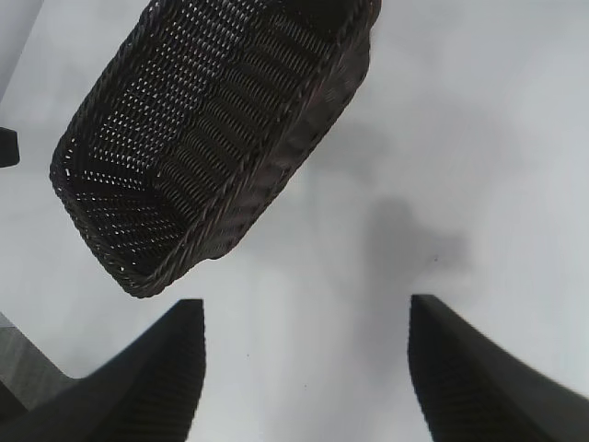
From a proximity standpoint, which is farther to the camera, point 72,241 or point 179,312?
point 72,241

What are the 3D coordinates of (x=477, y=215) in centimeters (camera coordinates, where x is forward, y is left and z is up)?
(33.3, -12.6, -0.3)

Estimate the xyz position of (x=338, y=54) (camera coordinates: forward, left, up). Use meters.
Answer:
(0.305, -0.026, 0.101)

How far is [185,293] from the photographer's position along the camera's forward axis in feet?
1.41

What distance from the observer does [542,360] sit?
11.64 inches

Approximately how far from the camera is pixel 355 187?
382 mm

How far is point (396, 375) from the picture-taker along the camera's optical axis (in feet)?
1.09

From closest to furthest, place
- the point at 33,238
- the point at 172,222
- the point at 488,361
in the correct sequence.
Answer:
the point at 488,361 < the point at 172,222 < the point at 33,238

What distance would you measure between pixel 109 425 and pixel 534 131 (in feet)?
1.11

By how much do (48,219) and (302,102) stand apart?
0.39m

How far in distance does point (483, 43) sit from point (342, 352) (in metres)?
0.26

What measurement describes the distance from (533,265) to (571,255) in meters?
0.02

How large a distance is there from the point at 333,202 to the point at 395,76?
0.12 metres

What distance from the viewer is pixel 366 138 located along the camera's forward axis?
38.8 centimetres

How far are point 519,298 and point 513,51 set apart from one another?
18.1cm

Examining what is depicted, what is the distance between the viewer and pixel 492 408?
0.07 metres

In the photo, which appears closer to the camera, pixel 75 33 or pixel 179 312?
pixel 179 312

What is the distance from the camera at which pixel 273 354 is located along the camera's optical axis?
0.38 metres

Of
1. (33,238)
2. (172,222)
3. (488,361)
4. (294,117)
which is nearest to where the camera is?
(488,361)

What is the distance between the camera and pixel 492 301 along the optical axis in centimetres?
31.6

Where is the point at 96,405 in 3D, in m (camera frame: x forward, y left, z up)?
(0.074, 0.031, -0.030)

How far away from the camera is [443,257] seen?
337 millimetres

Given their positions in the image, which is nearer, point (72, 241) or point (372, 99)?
point (372, 99)
